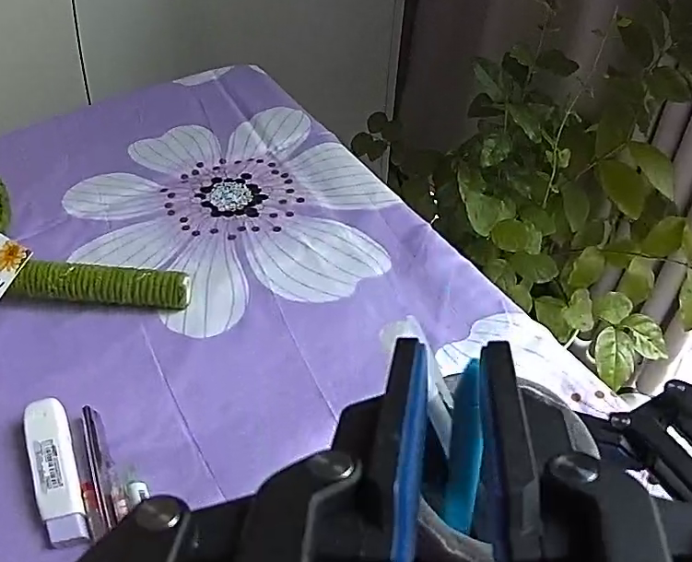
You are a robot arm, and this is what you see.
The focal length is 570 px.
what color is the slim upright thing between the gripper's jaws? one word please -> blue
is the spot located at x=578, y=204 further away than 0.89 meters from cam -> nope
Depth to point x=465, y=64, please. (Unit: m) -> 0.885 meters
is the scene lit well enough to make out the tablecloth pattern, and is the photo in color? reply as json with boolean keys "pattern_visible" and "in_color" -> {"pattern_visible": true, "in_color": true}
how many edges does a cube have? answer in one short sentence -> a cube has 12 edges.
Range to the spot located at x=467, y=443 in m? -> 0.122 meters
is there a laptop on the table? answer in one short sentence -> no, there's no laptop on the table.
